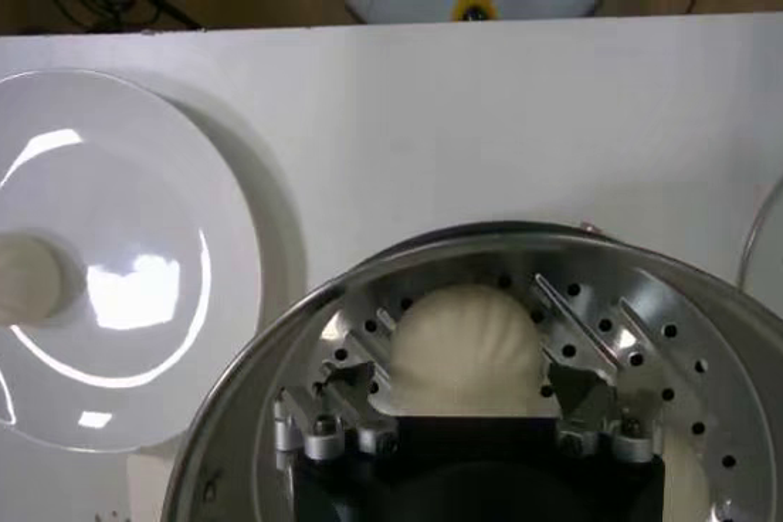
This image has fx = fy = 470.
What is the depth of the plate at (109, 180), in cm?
40.1
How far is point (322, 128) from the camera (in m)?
0.383
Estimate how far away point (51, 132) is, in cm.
38.9
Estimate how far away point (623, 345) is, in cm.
24.0
